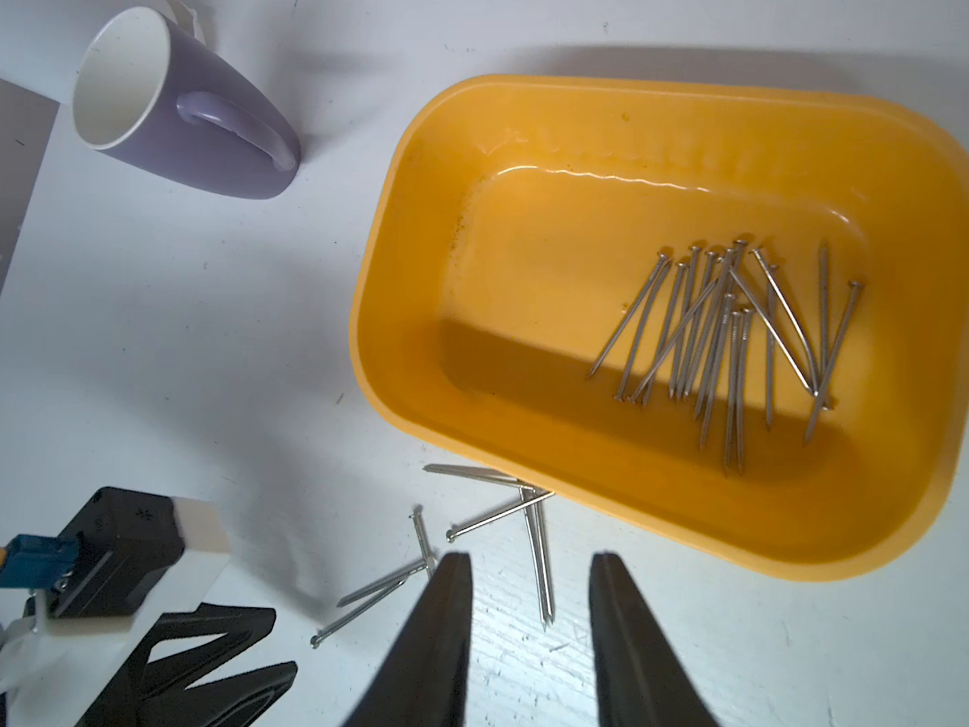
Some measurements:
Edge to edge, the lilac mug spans 7.4 cm.
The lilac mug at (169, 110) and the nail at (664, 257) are 27.4 cm apart.
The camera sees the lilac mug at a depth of 24.4 cm.
